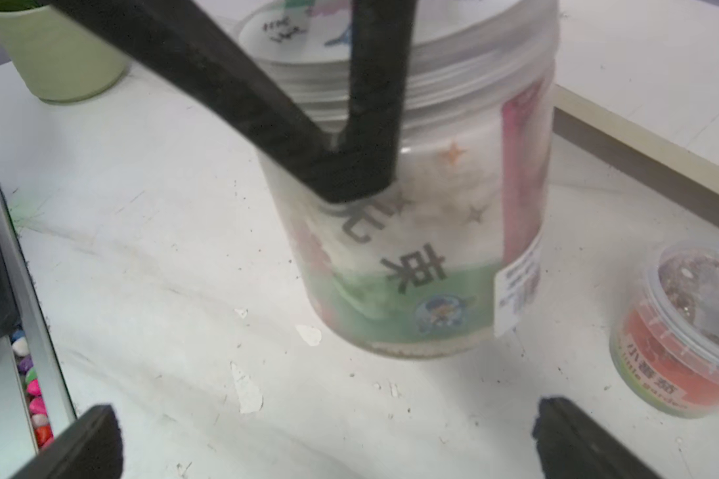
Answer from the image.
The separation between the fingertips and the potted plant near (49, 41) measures 16.8 inches.
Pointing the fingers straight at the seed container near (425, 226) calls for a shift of 0.9 inches to the right and 1.2 inches up.
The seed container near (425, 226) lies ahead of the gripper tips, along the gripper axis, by 1.0 inches.
